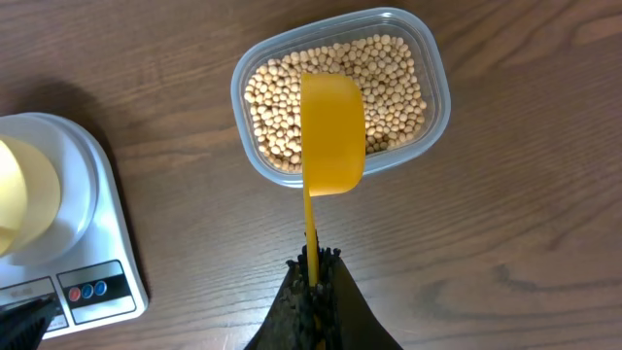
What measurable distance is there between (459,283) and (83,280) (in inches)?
14.40

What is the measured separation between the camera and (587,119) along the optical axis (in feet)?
0.970

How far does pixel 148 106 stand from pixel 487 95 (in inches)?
13.29

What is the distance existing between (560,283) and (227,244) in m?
0.323

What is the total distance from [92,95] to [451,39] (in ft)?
1.206

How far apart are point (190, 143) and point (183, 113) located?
32 mm

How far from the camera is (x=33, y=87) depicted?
1.082 feet

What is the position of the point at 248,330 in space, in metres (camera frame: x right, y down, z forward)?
(-0.060, 0.157, 0.316)

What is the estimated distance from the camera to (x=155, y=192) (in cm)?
32.1

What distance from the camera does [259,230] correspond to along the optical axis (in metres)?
0.315

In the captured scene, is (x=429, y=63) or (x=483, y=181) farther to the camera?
(x=483, y=181)

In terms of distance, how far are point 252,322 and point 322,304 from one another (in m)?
0.282

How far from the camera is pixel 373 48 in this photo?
25.6 centimetres

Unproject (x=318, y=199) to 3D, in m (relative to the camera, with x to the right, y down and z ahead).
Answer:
(0.010, 0.026, 0.312)

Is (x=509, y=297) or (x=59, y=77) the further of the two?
(x=59, y=77)

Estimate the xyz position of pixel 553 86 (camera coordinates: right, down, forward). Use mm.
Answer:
(234, -84, 298)

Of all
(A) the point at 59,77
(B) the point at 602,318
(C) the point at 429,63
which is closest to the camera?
(C) the point at 429,63

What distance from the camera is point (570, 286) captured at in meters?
0.296

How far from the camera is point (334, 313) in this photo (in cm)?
6.4

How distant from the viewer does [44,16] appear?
0.329 metres

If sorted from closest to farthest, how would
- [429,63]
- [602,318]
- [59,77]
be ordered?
[429,63]
[602,318]
[59,77]

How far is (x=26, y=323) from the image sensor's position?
252 millimetres

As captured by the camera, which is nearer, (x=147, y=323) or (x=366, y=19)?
(x=366, y=19)
